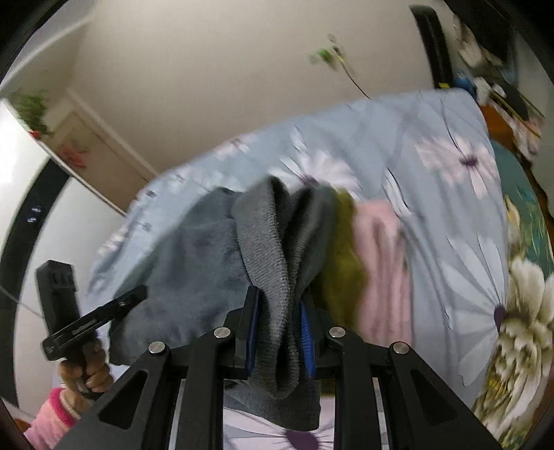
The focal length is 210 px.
[INFO] sensor-to-pixel (x=231, y=293) distance (centimetres): 15
[INFO] range to pixel (x=362, y=279) (centimetres): 16
[INFO] camera depth of pixel (x=390, y=320) (centimetres): 16
[INFO] lens-to-pixel (x=219, y=81) distance (centimetres): 131
[INFO] depth to pixel (x=296, y=321) (centimetres): 10
[INFO] sensor-to-pixel (x=332, y=278) distance (centimetres): 14
[INFO] pixel (x=163, y=213) depth (from camera) (centimetres): 68
[INFO] est. distance pixel (x=163, y=213) to pixel (x=390, y=320) (centimetres): 74
